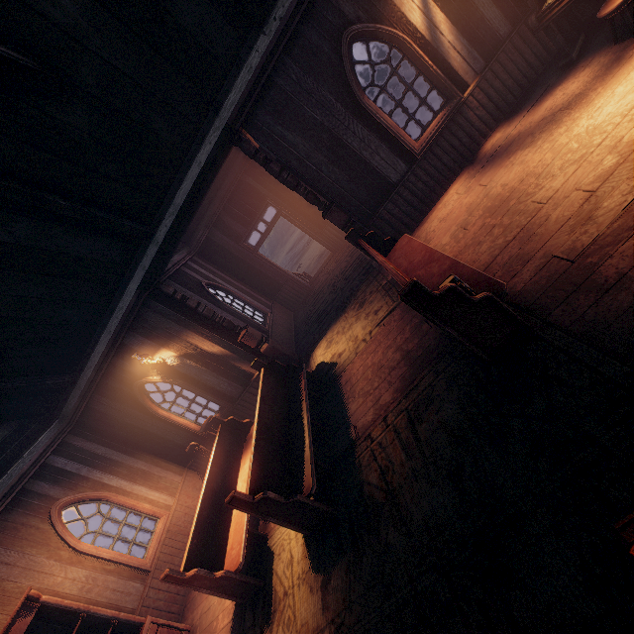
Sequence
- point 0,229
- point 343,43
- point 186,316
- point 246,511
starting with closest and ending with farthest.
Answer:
point 246,511
point 0,229
point 343,43
point 186,316

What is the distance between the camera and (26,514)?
5914mm

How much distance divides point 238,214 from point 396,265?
21.4 ft

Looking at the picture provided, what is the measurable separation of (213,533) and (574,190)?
6696 millimetres

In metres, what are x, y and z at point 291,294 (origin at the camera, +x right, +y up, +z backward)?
(-0.88, 0.78, -11.05)

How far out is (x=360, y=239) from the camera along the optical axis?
542 cm

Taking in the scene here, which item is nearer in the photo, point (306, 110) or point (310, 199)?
point (306, 110)

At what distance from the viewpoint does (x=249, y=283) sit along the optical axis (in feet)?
35.4

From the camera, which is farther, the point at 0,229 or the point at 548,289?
the point at 0,229

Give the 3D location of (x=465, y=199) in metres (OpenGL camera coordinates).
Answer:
(2.54, 2.02, -5.44)

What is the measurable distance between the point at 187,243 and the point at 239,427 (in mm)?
6162

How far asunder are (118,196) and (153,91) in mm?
1747

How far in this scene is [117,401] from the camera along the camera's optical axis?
7590 mm

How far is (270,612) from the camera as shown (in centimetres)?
400

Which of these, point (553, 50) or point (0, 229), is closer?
point (0, 229)

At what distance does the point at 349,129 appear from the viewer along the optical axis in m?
5.69

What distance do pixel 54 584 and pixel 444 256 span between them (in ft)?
27.1

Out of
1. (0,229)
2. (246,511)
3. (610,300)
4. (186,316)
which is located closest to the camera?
(610,300)

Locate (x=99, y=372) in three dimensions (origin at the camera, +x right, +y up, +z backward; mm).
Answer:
(-4922, -1267, -7176)

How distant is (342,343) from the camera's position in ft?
21.2

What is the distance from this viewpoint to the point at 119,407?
7.66 metres

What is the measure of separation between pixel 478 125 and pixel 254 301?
718cm

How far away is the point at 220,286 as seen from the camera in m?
9.18
